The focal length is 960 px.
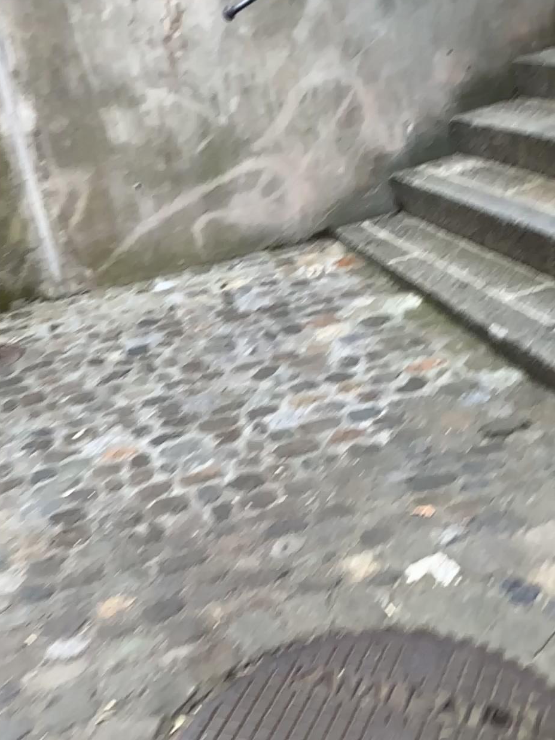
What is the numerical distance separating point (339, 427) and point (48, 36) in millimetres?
2103

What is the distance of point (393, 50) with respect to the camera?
152 inches

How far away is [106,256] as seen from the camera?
3.87 metres

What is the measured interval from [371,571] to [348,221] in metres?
2.26

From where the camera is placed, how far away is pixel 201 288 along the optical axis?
3526mm

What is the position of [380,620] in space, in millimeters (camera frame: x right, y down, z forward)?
(191, 464, 1814)

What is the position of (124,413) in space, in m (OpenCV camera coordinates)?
(-0.44, 0.13, 2.75)

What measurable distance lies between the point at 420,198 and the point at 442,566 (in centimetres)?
214

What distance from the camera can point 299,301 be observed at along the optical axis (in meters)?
3.25

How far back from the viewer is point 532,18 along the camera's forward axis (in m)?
3.96

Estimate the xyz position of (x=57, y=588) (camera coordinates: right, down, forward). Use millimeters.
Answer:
(-472, 468, 2063)

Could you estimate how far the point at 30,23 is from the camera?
11.7 feet

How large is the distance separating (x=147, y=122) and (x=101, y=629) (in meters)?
2.39

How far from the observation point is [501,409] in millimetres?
2415

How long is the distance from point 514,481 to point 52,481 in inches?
45.5

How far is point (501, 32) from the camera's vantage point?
3942 mm

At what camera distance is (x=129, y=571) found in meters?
2.07

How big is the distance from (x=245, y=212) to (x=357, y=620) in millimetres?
2405
